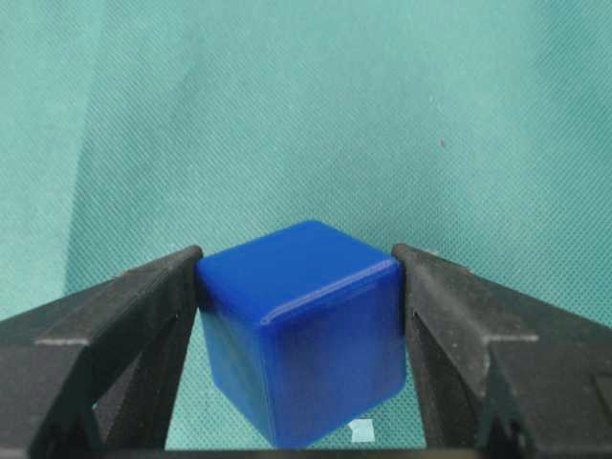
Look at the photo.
Question: Guess how far the spot at pixel column 597, row 252 is from the lens.
Answer: 220 millimetres

Question: From this vantage point, how far off is the spot at pixel column 226, row 203?
Answer: 225 millimetres

Question: How far is the spot at pixel column 427, row 185 from where the picture was taken?
Answer: 226 millimetres

Question: Estimate the extra distance from the camera to the spot at pixel column 145, row 237 compared with the spot at pixel column 409, row 320.
Answer: 86 millimetres

